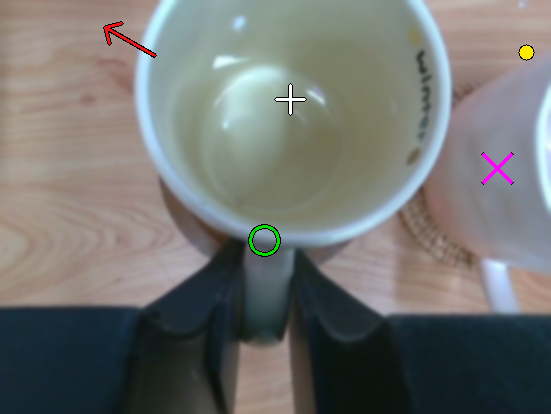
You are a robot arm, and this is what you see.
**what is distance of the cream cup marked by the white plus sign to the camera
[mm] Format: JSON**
{"value_mm": 143}

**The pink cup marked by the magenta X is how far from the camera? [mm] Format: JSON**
{"value_mm": 128}

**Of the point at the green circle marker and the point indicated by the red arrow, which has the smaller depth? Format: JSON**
{"value": "point at the green circle marker"}

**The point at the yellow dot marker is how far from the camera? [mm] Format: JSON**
{"value_mm": 213}

